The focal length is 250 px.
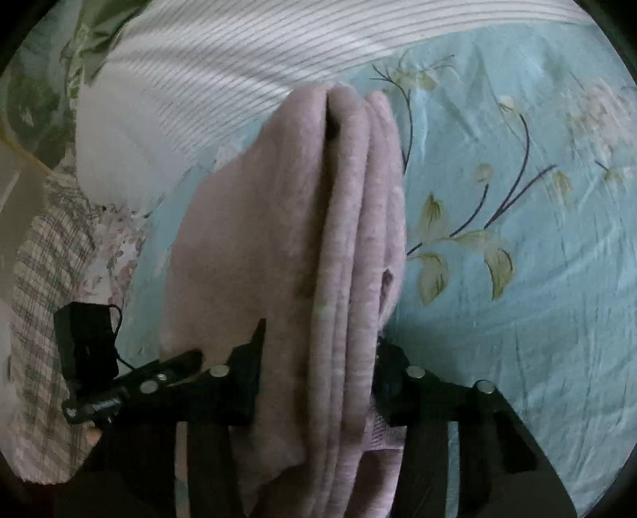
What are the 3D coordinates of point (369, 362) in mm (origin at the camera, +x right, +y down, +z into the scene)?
(17, 31, 74)

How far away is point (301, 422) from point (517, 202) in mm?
119

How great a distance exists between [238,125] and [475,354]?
0.353 m

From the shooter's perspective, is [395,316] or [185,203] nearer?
[395,316]

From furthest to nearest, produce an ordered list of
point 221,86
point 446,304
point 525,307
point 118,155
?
point 118,155
point 221,86
point 446,304
point 525,307

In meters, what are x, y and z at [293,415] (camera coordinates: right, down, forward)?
(-0.008, 0.051, 0.074)

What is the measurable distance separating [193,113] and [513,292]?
0.390 metres

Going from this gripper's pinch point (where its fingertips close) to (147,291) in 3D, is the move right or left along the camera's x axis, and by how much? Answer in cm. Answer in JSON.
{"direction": "left", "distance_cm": 33.3}

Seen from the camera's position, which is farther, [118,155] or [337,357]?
[118,155]

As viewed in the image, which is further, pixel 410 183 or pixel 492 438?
pixel 410 183

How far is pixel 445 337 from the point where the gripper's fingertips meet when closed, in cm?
6.7

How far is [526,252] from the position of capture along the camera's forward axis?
0.068m

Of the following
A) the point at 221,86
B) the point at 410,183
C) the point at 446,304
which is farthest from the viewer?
the point at 221,86

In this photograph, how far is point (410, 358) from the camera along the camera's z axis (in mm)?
92

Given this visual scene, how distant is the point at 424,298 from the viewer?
0.095m

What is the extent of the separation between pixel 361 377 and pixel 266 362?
0.033 meters

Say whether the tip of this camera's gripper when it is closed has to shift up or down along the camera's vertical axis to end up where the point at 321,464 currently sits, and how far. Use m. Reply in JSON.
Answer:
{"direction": "down", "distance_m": 0.032}

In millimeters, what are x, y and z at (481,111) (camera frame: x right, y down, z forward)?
(89, -83, 91)

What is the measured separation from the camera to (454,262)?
0.089 metres

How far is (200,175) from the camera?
0.334m

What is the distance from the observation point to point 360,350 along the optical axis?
0.244 ft

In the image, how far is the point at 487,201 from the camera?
0.275ft

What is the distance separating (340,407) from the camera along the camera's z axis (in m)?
0.071

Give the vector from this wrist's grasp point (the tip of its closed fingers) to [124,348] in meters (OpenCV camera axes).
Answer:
(-0.495, 0.175, 0.336)

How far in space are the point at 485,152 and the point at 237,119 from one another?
303 mm

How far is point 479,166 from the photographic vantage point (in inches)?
3.49

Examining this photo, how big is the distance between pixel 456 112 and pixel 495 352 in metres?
0.122
